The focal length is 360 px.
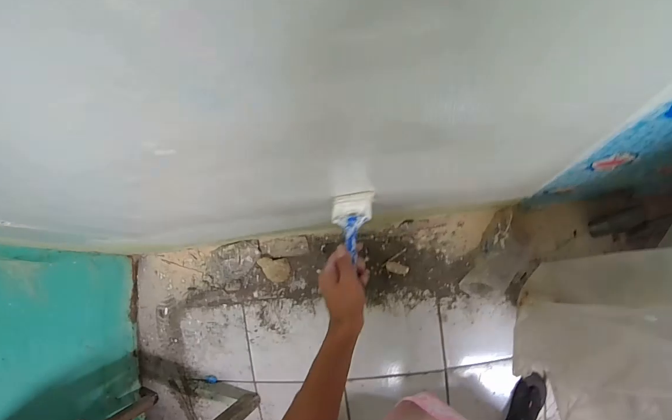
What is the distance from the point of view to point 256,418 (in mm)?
1049

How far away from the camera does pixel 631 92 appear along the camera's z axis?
298 millimetres

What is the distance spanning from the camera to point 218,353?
1114 mm

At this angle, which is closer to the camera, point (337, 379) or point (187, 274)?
point (337, 379)

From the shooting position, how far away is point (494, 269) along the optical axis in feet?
2.812

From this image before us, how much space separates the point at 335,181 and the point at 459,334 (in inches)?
25.09

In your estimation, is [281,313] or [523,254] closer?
[523,254]

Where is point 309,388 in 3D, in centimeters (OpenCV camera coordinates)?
(-3.9, 24.5, 45.0)

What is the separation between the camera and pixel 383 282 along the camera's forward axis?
1018 millimetres

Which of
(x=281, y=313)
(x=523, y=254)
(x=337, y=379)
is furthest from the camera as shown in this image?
(x=281, y=313)

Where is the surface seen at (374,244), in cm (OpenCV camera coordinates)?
(11.1, 10.0, 103.3)

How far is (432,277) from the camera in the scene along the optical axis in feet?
3.242

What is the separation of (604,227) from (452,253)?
0.450 metres

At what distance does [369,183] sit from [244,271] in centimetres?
68.0

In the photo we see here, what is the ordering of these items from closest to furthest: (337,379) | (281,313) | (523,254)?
(337,379)
(523,254)
(281,313)

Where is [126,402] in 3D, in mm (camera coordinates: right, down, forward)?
(-843, 744, 1085)

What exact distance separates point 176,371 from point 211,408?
19.8 cm

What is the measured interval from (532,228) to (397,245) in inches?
15.72

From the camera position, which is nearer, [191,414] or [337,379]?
[337,379]

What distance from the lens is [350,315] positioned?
476 millimetres

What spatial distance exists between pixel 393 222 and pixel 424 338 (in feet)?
1.150

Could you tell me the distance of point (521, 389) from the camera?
2.718ft

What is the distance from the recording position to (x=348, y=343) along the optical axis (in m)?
0.474
